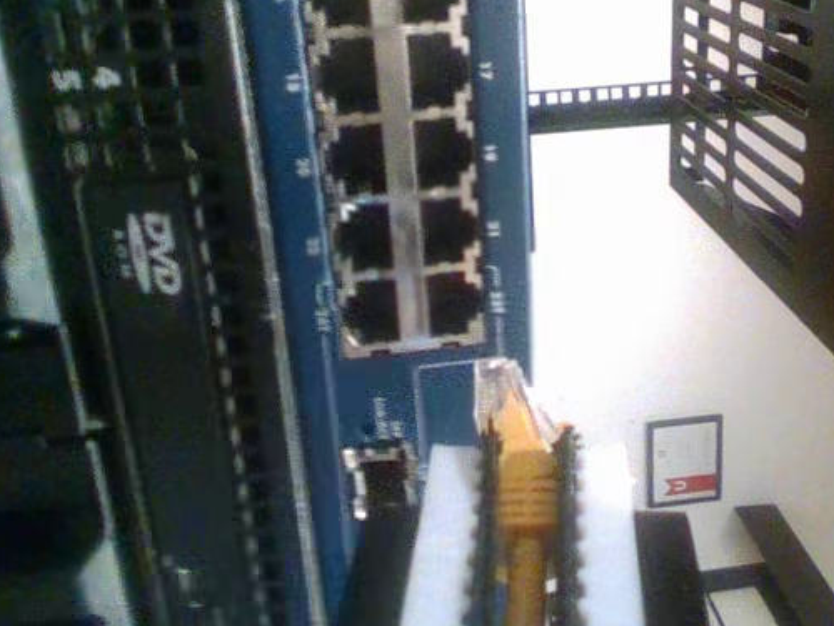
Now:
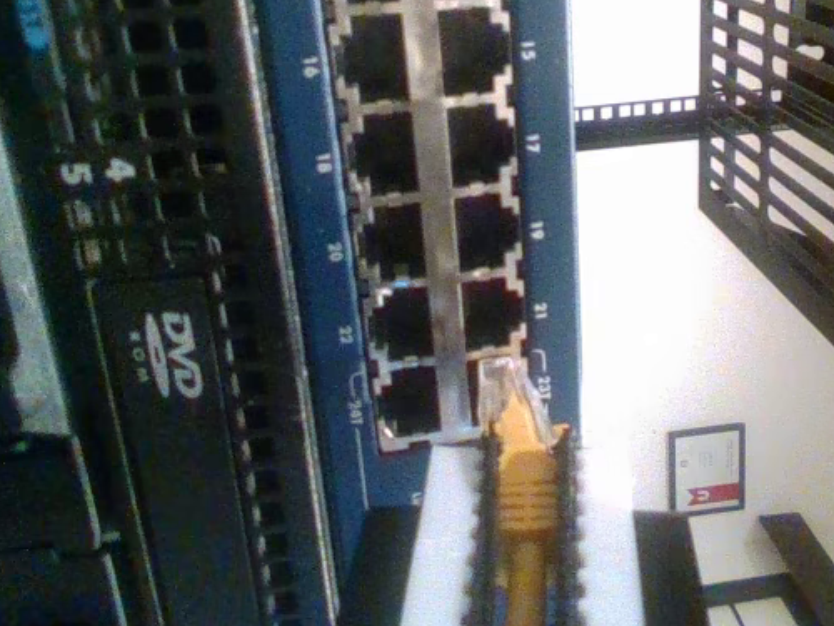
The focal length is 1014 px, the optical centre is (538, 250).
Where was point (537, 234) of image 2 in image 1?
[490, 156]
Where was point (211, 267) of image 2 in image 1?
[188, 173]
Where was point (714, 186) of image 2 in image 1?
[685, 163]
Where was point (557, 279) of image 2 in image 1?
[509, 199]
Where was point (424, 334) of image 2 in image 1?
[385, 248]
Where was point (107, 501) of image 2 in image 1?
[93, 391]
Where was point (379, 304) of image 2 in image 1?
[343, 218]
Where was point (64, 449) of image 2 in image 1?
[52, 339]
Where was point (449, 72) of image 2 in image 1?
[408, 2]
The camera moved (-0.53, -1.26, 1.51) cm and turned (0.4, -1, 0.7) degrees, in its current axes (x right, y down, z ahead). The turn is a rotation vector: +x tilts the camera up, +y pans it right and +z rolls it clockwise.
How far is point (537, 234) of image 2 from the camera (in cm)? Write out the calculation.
Same point in image 1: (490, 156)
Lens distortion: small
Without the rotation = (490, 156) rotated by (-0.4, 1, -0.7) degrees = (507, 164)
Shift in y = 164 − 234 = -70 px
Pixels from centre = 164 − 250 = -86 px
Depth = (focal length × move down − pixels from centre × move ahead) / shift = (1014 × (-1.26) − (-86) × 1.51) / (-70) = (-1277.64 − (-129.86)) / (-70) = -1147.78 / (-70) = 16.4 cm
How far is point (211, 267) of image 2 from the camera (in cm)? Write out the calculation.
Same point in image 1: (188, 173)
Lens distortion: small
Without the rotation = (188, 173) rotated by (-0.4, 1, -0.7) degrees = (207, 185)
Shift in y = 185 − 267 = -82 px
Pixels from centre = 185 − 250 = -65 px
Depth = (focal length × move down − pixels from centre × move ahead) / shift = (1014 × (-1.26) − (-65) × 1.51) / (-82) = (-1277.64 − (-98.15)) / (-82) = -1179.49 / (-82) = 14.4 cm
